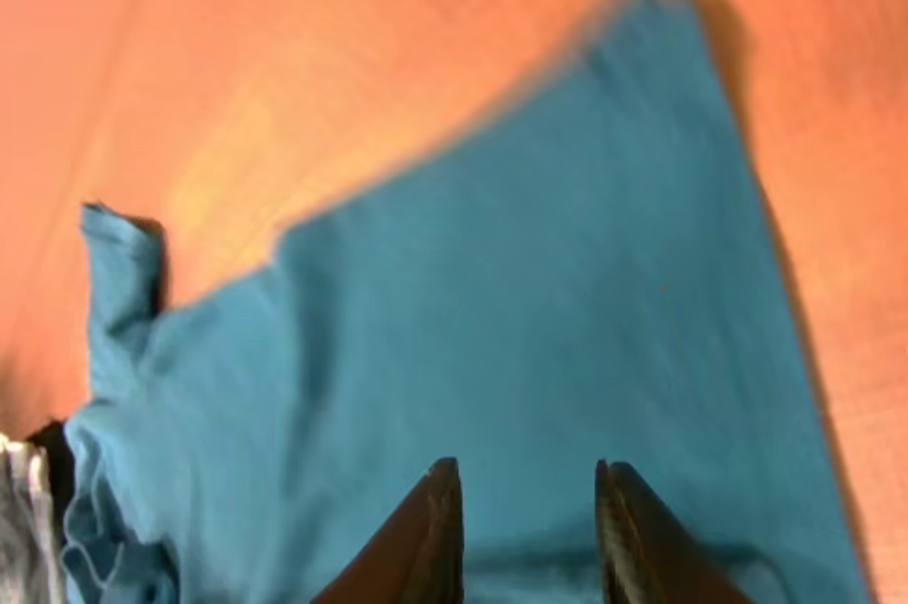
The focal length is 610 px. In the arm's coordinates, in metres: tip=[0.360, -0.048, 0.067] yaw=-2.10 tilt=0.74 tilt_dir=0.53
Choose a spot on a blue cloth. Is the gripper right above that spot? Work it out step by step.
Blue cloth: at (517, 317)
Spot straight below the gripper: (735, 379)
Gap right in the image ≈ -0.076 m
Gap up in the image ≈ 0.008 m
Image right, in the arm's axes = (cos(yaw), sin(yaw)) = (cos(-2.10), sin(-2.10)) = (-0.505, -0.863)
Image up, in the arm's axes = (-sin(yaw), cos(yaw)) = (0.863, -0.505)
Move = gap right × image right + gap up × image up = -0.076 × (-0.505, -0.863) + 0.008 × (0.863, -0.505) = (0.045, 0.062) m
Goal = tip + move = (0.360, -0.048) + (0.045, 0.062) = (0.405, 0.014) m
Length of the move = √(0.045² + 0.062²) = 0.077 m
Lined up (within 0.02 m)? 0.077 ≥ 0.02, so no
